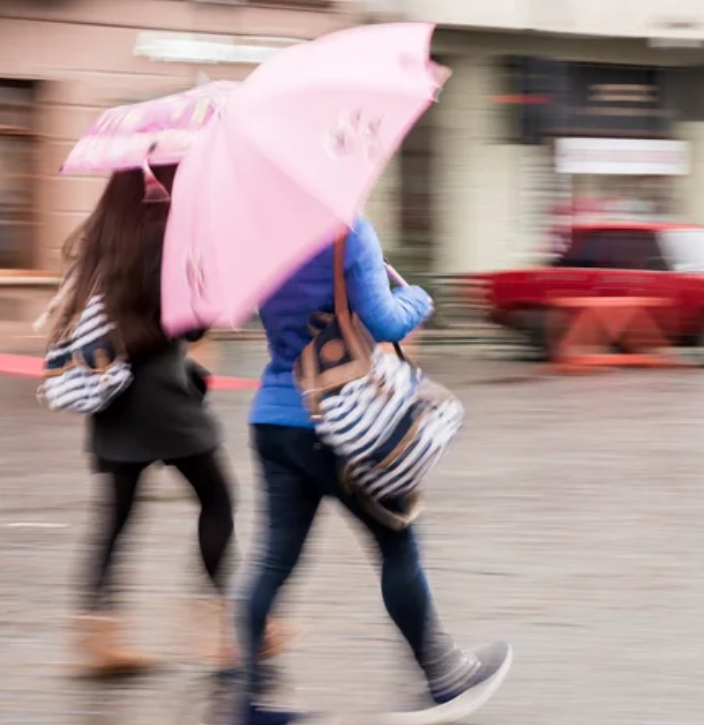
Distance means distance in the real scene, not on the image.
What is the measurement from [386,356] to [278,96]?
0.72 m

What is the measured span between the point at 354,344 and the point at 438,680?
99 centimetres

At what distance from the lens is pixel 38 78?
74.3 feet

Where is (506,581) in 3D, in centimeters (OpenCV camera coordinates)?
(57, 80, 758)

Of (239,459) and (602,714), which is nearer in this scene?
(602,714)

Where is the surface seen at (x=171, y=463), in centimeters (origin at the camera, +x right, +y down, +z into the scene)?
(-52, 29, 591)

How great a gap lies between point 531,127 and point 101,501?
22.3m

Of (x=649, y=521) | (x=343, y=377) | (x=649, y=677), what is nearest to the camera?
(x=343, y=377)

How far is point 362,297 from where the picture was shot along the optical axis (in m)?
5.05

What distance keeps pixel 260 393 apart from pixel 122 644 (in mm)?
1246

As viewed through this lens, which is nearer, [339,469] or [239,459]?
[339,469]

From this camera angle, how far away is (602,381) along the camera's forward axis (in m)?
17.8

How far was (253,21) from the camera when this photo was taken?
2407 cm

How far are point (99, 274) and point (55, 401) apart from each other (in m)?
0.37

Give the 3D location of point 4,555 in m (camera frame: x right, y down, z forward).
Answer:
(-1.38, 0.77, 8.19)

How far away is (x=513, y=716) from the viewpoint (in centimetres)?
558

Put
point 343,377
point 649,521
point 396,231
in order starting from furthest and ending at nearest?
point 396,231 → point 649,521 → point 343,377

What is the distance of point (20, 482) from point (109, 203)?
16.5 feet

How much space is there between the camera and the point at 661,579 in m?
7.54

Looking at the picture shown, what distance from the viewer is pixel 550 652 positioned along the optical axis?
634cm

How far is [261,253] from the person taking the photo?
4704 mm

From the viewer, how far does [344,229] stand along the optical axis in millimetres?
4946

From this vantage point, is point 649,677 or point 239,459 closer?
point 649,677
